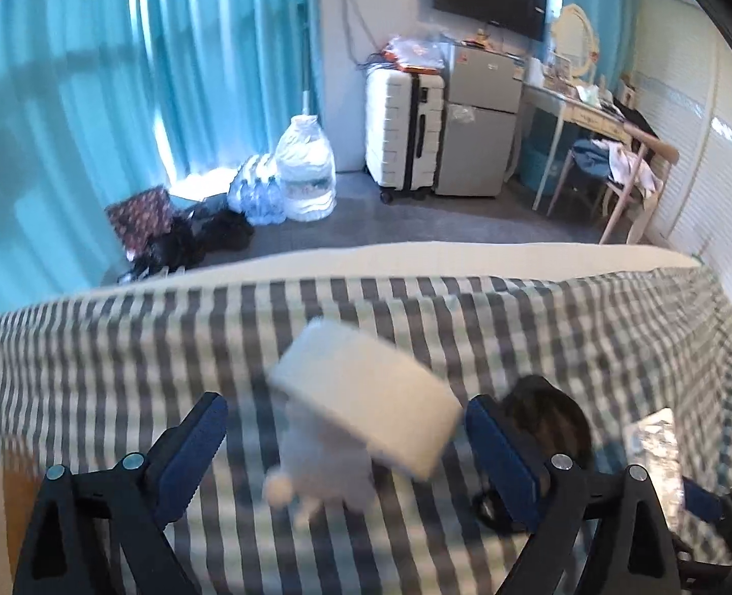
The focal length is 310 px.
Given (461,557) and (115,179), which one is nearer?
(461,557)

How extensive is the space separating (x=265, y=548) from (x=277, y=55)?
1.77 metres

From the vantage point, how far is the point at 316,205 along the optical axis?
4.133ft

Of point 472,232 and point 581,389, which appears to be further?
point 472,232

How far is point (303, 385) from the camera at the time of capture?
95mm

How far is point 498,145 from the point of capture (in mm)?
1311

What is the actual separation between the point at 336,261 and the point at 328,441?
0.445ft

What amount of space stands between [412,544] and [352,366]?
103 millimetres

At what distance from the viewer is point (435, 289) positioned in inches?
7.58

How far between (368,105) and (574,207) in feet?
4.36

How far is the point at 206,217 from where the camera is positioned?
118.8 cm

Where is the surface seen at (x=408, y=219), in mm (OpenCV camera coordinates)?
(193, -347, 1357)

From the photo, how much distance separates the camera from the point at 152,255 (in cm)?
101.0

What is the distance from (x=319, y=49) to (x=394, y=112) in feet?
1.87

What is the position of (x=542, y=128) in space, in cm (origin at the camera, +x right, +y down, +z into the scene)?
(100.4, -95.5, 137.3)

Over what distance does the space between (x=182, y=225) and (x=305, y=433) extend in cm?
125.0

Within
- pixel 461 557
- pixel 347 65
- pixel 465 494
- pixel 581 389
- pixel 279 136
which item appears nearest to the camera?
pixel 461 557

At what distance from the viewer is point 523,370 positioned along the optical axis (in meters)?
0.17

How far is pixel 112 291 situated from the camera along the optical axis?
18.2cm

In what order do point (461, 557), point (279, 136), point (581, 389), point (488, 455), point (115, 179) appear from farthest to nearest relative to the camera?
point (279, 136) → point (115, 179) → point (581, 389) → point (461, 557) → point (488, 455)

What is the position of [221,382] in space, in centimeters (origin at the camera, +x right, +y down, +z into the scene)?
(-7.8, 4.6, 15.2)

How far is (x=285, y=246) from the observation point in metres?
1.20
